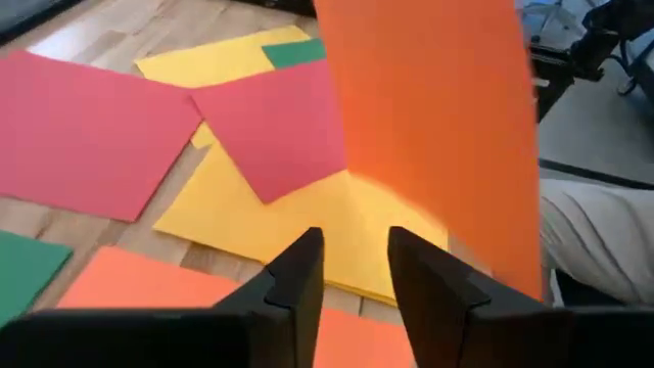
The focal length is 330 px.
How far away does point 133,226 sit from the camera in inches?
13.40

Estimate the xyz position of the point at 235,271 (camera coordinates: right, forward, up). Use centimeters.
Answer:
(-9.3, 32.9, -8.4)

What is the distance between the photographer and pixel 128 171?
14.87 inches

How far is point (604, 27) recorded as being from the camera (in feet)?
1.993

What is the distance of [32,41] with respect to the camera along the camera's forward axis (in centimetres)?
48.9

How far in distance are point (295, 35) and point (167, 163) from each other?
365 mm

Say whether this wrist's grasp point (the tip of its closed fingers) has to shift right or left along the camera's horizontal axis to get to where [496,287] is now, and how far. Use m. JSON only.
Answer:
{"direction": "right", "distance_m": 0.023}

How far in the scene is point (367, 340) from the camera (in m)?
0.307

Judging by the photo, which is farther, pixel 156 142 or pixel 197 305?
pixel 156 142

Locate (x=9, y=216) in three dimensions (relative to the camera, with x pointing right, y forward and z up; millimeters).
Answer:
(-317, 325, -29)

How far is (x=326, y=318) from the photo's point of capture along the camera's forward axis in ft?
1.030

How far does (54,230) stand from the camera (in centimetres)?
32.4

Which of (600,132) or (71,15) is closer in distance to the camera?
(71,15)

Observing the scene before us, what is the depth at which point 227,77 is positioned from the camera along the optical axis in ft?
1.660

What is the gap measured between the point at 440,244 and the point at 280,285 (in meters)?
0.353

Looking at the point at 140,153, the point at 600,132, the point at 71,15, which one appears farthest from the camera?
the point at 600,132

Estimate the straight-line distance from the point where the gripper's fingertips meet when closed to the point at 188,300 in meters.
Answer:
0.254

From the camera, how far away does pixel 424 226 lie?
1.312 ft

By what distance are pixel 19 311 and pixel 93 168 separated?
6.29 inches

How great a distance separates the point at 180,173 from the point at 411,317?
369 mm

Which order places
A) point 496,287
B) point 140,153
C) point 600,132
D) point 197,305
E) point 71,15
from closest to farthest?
point 496,287
point 197,305
point 140,153
point 71,15
point 600,132

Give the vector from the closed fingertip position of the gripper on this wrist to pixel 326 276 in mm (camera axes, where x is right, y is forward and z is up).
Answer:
(-13, 230, -72)

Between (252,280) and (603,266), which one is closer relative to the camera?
(252,280)

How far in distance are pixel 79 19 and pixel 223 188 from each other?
0.433 meters

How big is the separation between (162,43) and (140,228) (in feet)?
1.148

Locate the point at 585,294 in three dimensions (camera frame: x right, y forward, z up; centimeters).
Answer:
(54.5, 69.8, -23.0)

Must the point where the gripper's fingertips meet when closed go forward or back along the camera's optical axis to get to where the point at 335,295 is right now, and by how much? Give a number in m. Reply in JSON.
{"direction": "forward", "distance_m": 0.220}
